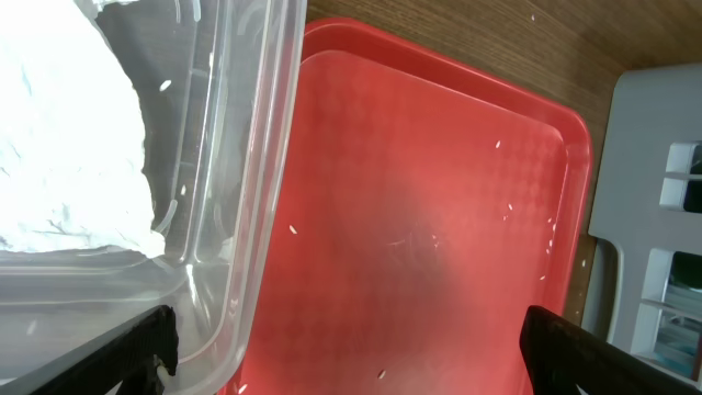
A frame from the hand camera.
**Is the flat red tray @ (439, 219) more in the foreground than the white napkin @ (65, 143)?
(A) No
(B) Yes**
A

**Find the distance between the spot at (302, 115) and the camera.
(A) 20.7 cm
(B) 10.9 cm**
A

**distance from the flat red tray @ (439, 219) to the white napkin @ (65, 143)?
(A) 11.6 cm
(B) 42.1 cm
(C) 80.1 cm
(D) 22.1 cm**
D

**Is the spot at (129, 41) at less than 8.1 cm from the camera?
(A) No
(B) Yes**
A

